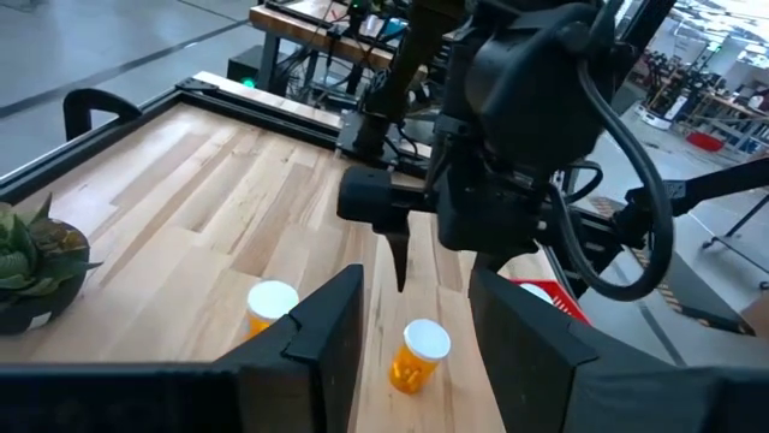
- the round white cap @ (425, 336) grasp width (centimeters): 4.6
